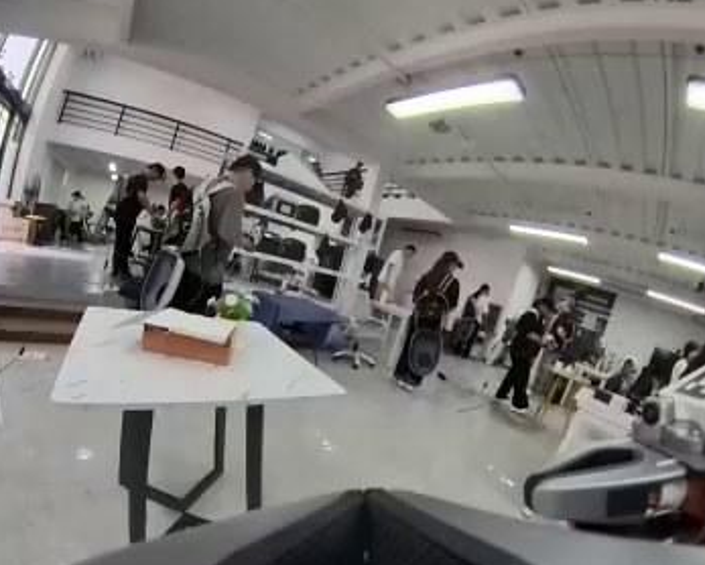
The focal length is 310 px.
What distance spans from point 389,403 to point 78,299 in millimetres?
3274

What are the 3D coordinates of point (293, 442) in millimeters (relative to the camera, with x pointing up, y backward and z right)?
(-984, -1715, -374)

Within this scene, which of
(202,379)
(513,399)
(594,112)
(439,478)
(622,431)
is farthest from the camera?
(513,399)

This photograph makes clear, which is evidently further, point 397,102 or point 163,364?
point 397,102

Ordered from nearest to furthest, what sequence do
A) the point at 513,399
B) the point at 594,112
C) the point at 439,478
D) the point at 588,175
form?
1. the point at 439,478
2. the point at 594,112
3. the point at 588,175
4. the point at 513,399

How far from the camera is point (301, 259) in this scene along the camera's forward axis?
347.1cm

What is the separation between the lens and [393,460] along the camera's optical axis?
178.1 centimetres

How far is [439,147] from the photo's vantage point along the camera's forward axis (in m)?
3.822

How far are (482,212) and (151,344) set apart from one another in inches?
225.34

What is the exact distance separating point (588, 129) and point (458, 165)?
187.1 centimetres

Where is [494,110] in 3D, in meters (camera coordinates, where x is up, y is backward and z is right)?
(1.655, -2.647, 1.305)

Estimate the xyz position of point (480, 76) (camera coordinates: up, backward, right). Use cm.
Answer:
(171.6, -224.9, 101.3)

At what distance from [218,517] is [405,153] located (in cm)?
457.0

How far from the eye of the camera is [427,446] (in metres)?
2.091

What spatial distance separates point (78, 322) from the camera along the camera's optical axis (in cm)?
219.5

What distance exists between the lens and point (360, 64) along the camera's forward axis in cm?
259.8

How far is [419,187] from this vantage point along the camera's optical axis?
4.994 m

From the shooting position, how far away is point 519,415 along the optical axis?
326.5 centimetres

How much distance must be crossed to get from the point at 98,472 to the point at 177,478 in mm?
367

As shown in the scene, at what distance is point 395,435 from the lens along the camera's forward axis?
2.131 m

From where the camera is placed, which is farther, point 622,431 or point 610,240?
point 610,240

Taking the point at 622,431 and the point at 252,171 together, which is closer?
the point at 622,431

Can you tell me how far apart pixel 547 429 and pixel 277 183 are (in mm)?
4303
